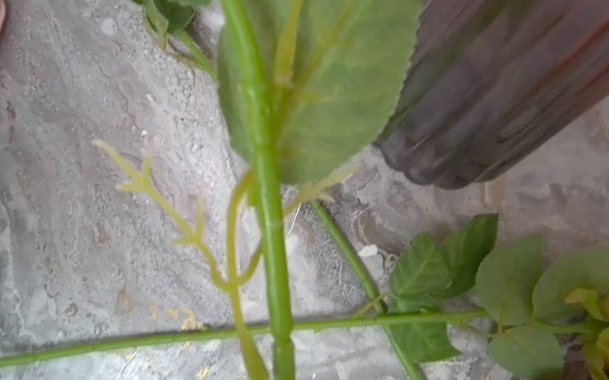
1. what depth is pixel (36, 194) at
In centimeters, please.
The depth at pixel (36, 194) is 23.3 cm.
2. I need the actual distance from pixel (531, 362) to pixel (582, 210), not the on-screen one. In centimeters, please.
The distance from pixel (531, 362) to pixel (582, 210) is 9.5 cm.
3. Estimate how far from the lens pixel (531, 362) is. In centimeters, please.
The estimated depth of pixel (531, 362) from the camera is 22.1 cm.
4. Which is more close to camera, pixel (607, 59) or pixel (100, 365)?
Between pixel (607, 59) and pixel (100, 365), the one more in the foreground is pixel (607, 59).
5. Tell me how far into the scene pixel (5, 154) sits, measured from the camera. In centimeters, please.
Pixel (5, 154) has a depth from the camera of 23.6 cm.
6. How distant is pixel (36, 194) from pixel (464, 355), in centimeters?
Pixel (36, 194) lies at a distance from pixel (464, 355) of about 28.9 cm.
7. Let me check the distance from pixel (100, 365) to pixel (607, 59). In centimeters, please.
distance from pixel (100, 365) to pixel (607, 59) is roughly 28.1 cm
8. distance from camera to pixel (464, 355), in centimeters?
The estimated depth of pixel (464, 355) from the camera is 22.6 cm.
